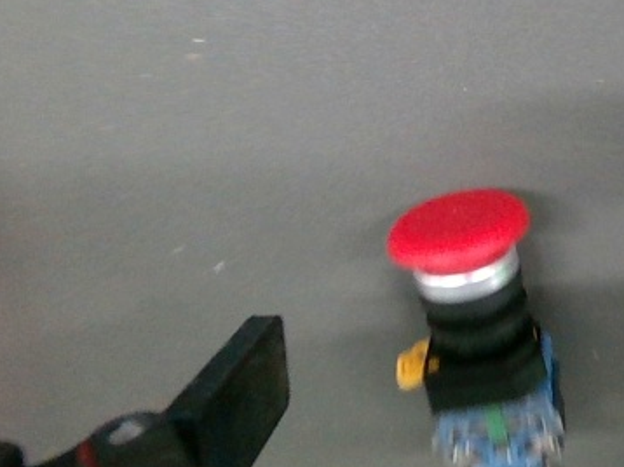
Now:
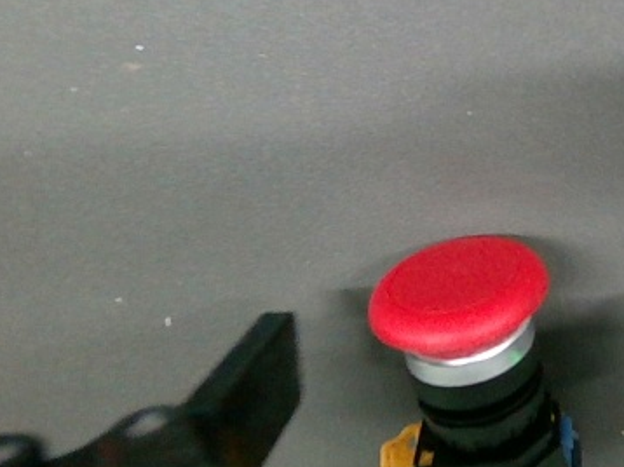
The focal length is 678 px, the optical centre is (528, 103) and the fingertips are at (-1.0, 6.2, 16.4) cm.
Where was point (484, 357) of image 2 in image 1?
[478, 278]
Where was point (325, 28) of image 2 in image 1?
[348, 23]
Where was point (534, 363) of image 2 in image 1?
[519, 285]
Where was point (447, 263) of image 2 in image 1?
[448, 207]
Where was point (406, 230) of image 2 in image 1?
[414, 188]
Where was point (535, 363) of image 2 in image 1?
[520, 285]
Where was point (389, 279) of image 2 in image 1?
[402, 220]
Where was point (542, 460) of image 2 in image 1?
[526, 365]
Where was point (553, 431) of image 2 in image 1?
[535, 342]
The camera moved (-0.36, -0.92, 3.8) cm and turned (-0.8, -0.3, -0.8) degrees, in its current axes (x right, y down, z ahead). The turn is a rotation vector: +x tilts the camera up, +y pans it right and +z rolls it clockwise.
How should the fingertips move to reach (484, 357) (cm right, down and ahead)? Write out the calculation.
Same point in image 1: (478, 278)
Lens distortion: small
With the camera's turn undone = (478, 278) rotated by (0.8, 0.3, 0.8) degrees = (479, 267)
Parallax in y = 267 − 357 = -90 px
Pixels from centre = 267 − 103 = 164 px
Depth = (focal length × move down − pixels from centre × move ahead) ÷ parallax = (678 × (-0.92) − 164 × 3.8) ÷ (-90) = (-623.76 − 623.2) ÷ (-90) = -1246.96 ÷ (-90) = 13.9 cm
Right of the camera = (x − centre x) × depth ÷ focal length = (484 − 528) × 13.9 ÷ 678 = -0.9 cm
Down from the camera = (y − centre y) × depth ÷ focal length = (357 − 103) × 13.9 ÷ 678 = 5.2 cm
Offset = (right, down, depth) − fingertips = (-0.9, 5.2, 13.9) − (-1.0, 6.2, 16.4) = (0.1, -1.0, -2.5) cm
Between the fingers? maybe
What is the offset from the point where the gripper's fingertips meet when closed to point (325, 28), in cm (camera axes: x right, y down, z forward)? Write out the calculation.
Same point in image 1: (348, 23)
Lens distortion: small
With the camera's turn undone = (348, 23) rotated by (0.8, 0.3, 0.8) degrees = (353, 11)
Parallax in x = 353 − 325 = 28 px
Pixels from centre = 353 − 528 = -175 px
Depth = (focal length × move right − pixels from centre × move ahead) ÷ parallax = (678 × (-0.36) − (-175) × 3.8) ÷ 28 = (-244.08 − (-665)) ÷ 28 = 420.92 ÷ 28 = 15.0 cm
Right of the camera = (x − centre x) × depth ÷ focal length = (325 − 528) × 15.0 ÷ 678 = -4.5 cm
Down from the camera = (y − centre y) × depth ÷ focal length = (28 − 103) × 15.0 ÷ 678 = -1.7 cm
Offset = (right, down, depth) − fingertips = (-4.5, -1.7, 15.0) − (-1.0, 6.2, 16.4) = (-3.5, -7.9, -1.4) cm
Between the fingers? no
